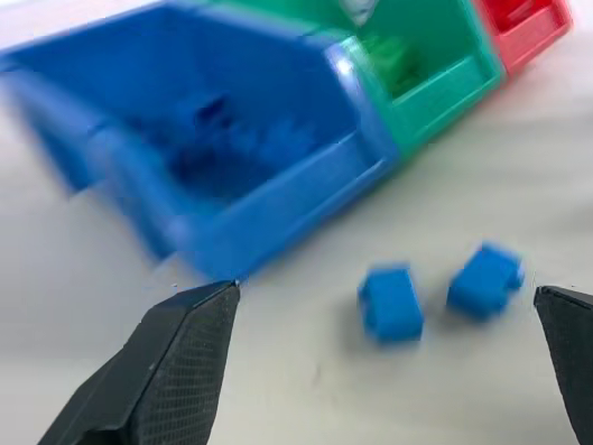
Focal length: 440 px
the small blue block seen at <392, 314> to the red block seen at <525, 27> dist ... 252 mm
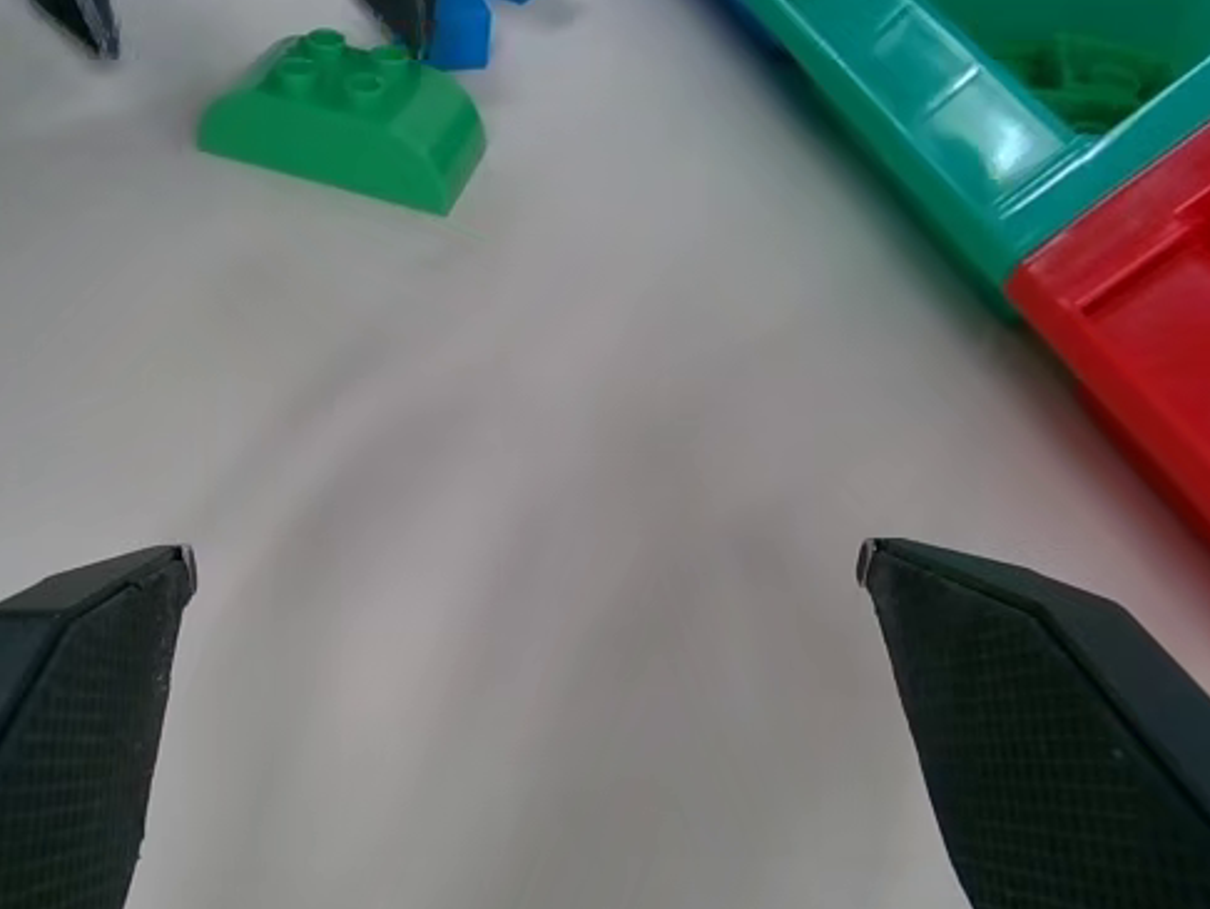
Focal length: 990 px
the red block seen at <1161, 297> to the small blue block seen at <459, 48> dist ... 177 mm
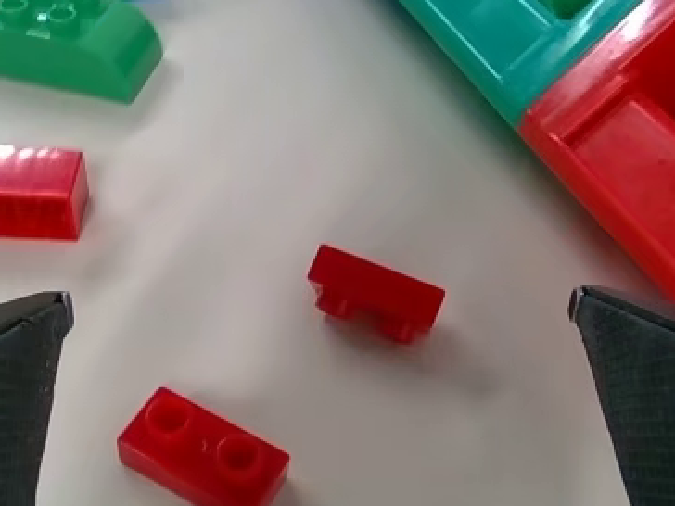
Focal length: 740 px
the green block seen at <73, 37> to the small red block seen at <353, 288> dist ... 119 mm
